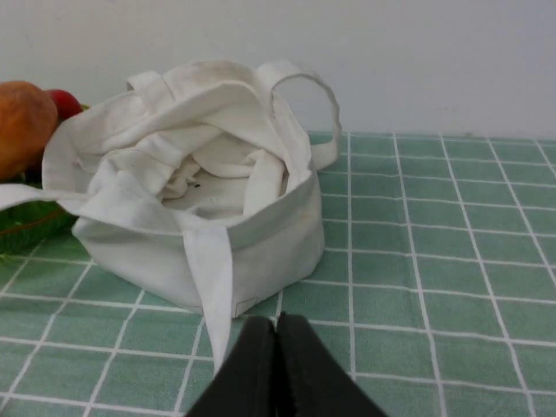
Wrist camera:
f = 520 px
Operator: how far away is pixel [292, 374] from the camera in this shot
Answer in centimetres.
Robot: 8.9 cm from the camera.
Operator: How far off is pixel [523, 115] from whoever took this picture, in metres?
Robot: Approximately 0.550 m.
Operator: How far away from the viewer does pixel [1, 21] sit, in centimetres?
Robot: Approximately 54.3 cm.
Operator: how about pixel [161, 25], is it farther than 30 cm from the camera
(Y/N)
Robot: Y
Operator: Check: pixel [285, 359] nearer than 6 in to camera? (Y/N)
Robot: Y
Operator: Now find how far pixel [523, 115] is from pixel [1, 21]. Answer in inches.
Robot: I get 21.5 in.
